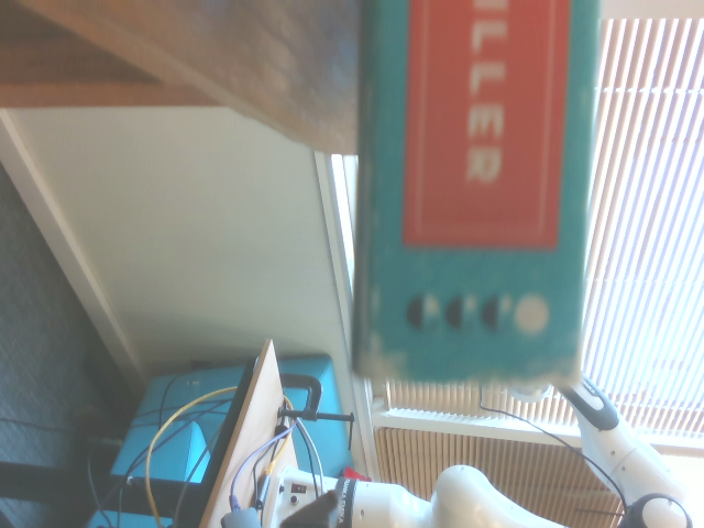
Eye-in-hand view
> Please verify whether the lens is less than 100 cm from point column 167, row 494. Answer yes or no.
no
